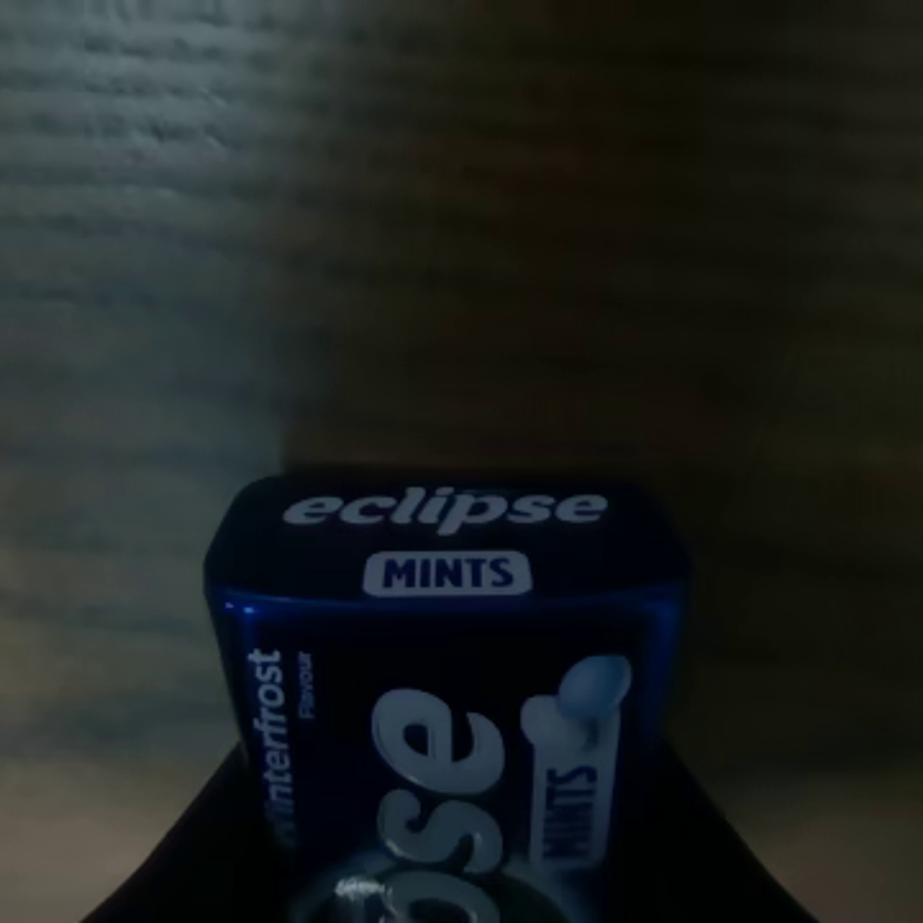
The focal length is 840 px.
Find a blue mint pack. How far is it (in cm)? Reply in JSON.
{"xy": [447, 611], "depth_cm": 6.6}
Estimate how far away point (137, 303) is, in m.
0.079
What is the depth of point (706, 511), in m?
0.087
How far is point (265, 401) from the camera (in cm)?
8.3
